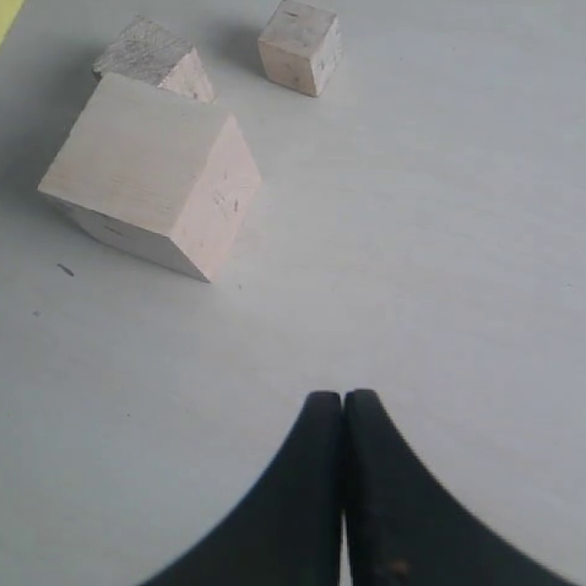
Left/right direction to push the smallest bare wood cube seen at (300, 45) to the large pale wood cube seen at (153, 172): left.
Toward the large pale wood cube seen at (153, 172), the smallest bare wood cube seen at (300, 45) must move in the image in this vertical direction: down.
